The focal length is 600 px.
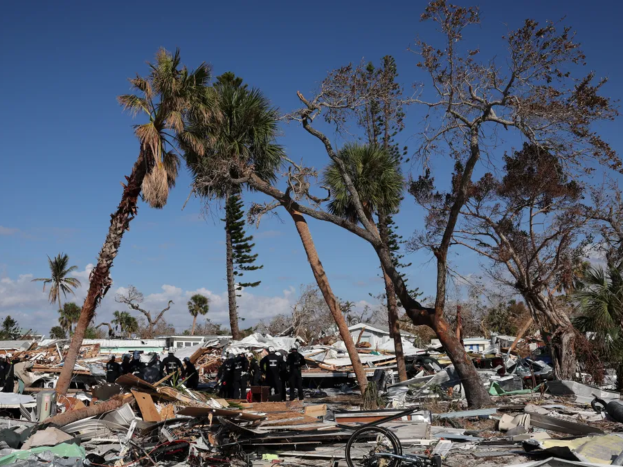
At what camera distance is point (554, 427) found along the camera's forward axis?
11.3 meters

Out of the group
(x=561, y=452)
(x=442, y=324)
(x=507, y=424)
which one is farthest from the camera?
(x=442, y=324)

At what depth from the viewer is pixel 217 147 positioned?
1701 centimetres

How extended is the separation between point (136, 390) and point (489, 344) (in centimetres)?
2573

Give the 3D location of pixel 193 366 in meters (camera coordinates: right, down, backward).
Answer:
(-3.66, 4.12, -18.44)

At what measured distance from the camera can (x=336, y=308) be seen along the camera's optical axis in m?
16.5

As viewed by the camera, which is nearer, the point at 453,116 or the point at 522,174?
the point at 453,116

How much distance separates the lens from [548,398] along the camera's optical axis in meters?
16.2

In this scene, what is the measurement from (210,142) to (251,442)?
9434mm

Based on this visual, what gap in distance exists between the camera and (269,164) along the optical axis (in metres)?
17.6

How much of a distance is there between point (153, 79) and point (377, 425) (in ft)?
34.4

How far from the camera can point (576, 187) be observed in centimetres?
1901

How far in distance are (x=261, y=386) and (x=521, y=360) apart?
8786 mm

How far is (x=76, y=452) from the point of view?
352 inches

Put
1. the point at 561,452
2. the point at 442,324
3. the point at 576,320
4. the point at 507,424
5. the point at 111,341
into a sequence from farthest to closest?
the point at 111,341 > the point at 576,320 > the point at 442,324 > the point at 507,424 > the point at 561,452

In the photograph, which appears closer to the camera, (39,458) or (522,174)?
(39,458)

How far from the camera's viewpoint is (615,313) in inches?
696

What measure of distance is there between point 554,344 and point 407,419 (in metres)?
8.90

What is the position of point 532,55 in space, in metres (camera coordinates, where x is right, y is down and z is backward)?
(4.73, -3.83, -13.06)

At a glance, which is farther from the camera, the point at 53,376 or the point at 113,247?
the point at 53,376

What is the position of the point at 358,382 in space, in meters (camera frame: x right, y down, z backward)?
(1.28, 4.05, -16.37)

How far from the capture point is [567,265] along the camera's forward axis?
62.8 ft

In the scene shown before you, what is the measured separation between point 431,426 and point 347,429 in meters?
3.32
